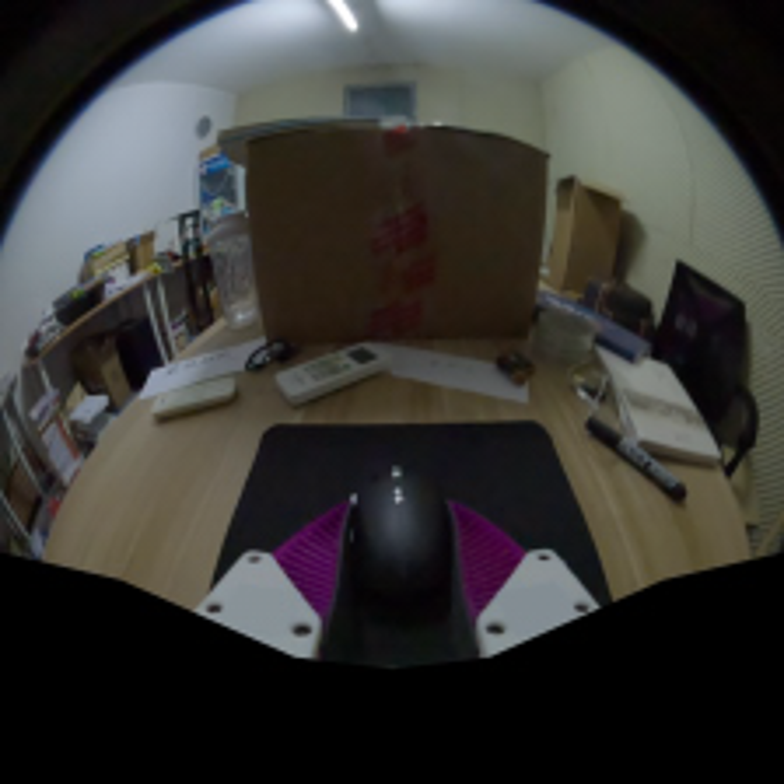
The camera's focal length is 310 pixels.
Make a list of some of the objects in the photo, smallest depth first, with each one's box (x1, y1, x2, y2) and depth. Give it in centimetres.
- black mouse pad: [214, 424, 612, 606], 22.4 cm
- white remote control: [150, 378, 238, 420], 31.4 cm
- white remote control: [276, 343, 388, 406], 32.9 cm
- cardboard box: [238, 122, 546, 343], 34.8 cm
- clear plastic cup: [536, 312, 595, 364], 37.5 cm
- white paper sheet: [371, 343, 528, 402], 39.0 cm
- white paper sheet: [140, 340, 266, 399], 40.1 cm
- clear plastic cup: [206, 214, 259, 329], 42.6 cm
- cardboard box: [542, 178, 623, 294], 146.4 cm

